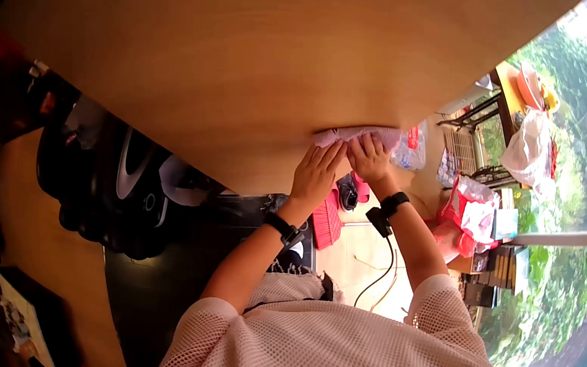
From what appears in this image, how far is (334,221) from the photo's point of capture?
52.36 inches

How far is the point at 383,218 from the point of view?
44.1 centimetres

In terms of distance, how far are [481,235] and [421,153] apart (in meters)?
0.652

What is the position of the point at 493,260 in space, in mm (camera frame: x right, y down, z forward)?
(1361, 516, 1084)

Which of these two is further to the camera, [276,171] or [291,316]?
[276,171]

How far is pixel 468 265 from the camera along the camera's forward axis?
3.681 feet

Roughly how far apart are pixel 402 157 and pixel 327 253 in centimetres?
76.2

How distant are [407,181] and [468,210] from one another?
0.502m

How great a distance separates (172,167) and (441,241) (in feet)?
5.188

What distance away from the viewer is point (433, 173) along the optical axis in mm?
1473

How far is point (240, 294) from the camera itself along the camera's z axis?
0.316 m

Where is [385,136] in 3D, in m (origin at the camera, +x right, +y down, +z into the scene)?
(0.141, -0.073, 0.335)

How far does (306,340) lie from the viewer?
0.202m

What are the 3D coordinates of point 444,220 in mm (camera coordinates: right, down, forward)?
(956, 225, 1240)

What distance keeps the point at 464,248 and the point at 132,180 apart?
176.4cm

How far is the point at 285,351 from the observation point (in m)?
0.184

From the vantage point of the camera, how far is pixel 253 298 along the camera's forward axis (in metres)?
0.374

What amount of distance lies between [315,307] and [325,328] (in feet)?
0.164

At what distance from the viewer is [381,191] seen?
17.46 inches
